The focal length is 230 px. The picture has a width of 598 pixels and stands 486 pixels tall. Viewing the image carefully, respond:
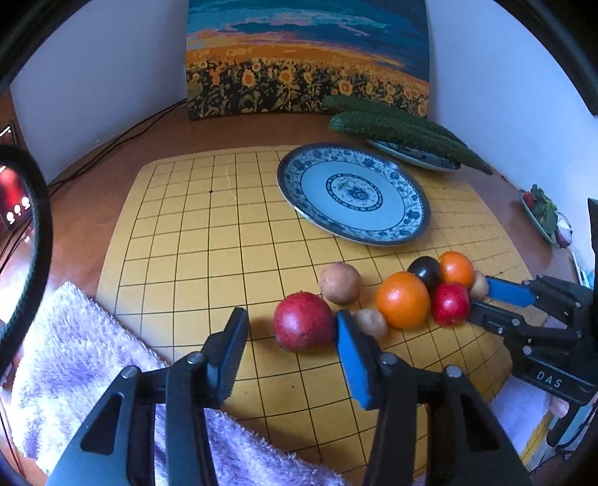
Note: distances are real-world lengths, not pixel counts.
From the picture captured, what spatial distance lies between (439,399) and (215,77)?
43.3 cm

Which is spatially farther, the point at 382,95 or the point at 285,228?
the point at 382,95

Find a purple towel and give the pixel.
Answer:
[75,355]

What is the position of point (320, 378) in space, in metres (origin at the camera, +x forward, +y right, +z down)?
(0.112, 0.017, 0.068)

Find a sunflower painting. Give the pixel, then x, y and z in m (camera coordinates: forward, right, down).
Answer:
(307, 60), at (0.284, 0.030, -0.331)

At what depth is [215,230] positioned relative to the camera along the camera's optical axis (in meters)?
0.17

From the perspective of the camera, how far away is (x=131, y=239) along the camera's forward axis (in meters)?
0.15

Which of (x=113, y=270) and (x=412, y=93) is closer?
(x=113, y=270)

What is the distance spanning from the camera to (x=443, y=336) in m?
0.13

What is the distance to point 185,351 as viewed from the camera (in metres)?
0.11

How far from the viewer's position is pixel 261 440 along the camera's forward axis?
0.08 m

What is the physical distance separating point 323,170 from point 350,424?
0.22m

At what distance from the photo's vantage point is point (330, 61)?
28.9 centimetres

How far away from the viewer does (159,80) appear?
0.28 metres

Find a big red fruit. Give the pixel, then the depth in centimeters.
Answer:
(303,322), 10.1 centimeters

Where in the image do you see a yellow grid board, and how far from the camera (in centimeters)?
(194, 239), 16.1 centimeters

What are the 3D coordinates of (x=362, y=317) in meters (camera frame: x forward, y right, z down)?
(0.115, 0.039, 0.034)

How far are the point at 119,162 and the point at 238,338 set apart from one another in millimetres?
303

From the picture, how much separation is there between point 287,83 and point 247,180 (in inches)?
9.47

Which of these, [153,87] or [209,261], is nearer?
[209,261]

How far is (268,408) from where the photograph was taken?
0.10 m
